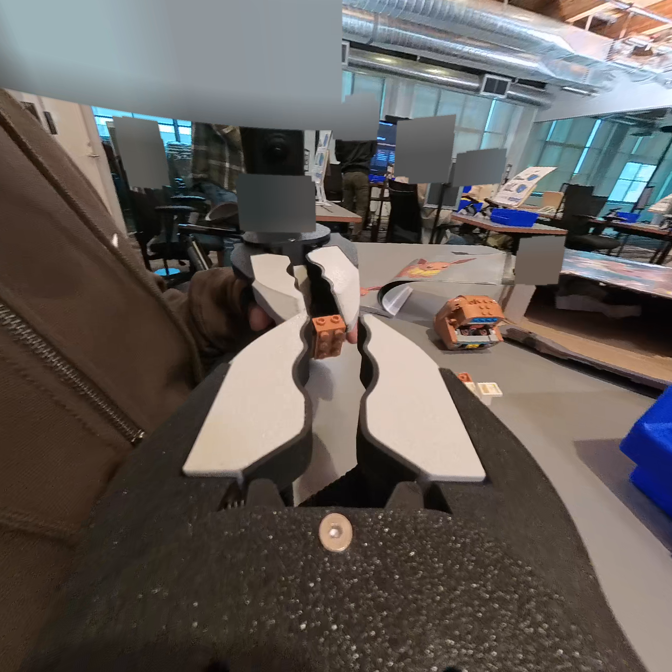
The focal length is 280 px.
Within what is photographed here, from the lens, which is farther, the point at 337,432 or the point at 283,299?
the point at 337,432

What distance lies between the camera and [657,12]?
3.578 metres

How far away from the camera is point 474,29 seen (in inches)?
154.77

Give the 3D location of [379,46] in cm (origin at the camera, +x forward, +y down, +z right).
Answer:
(444.3, -457.0, 69.2)

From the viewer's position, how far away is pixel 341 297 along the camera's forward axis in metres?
0.160

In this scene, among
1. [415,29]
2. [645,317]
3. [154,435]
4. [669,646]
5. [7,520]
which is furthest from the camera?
[415,29]

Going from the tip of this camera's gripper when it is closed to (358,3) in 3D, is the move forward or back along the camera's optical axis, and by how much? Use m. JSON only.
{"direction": "forward", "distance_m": 3.414}

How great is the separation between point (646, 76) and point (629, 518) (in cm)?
769.9

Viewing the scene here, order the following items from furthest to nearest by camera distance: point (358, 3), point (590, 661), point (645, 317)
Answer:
point (358, 3)
point (645, 317)
point (590, 661)

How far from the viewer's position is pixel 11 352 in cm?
11.4

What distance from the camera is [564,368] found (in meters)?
0.330

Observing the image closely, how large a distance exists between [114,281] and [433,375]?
0.197 metres

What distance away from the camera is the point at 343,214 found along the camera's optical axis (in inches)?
76.45

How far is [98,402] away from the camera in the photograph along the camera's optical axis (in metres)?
0.140

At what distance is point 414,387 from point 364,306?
32.9cm

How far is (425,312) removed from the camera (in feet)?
1.410

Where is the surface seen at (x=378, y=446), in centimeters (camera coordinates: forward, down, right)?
(6.9, 2.7, 1.0)

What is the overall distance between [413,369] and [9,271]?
0.575 feet

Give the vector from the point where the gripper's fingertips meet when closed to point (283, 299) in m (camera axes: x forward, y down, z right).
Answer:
(0.014, -0.012, -0.029)

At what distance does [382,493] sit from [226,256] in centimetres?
87.5

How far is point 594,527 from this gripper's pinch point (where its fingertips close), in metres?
0.208

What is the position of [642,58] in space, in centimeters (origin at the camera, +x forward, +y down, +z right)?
(426.8, -419.9, 464.5)

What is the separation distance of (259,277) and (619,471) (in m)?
0.298

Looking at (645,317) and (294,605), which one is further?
(645,317)

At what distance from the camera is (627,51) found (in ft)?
13.907

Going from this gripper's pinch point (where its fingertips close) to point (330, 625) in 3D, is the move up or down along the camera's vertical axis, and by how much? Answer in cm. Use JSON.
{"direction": "down", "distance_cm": 5.0}

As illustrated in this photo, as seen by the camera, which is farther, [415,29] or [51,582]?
[415,29]
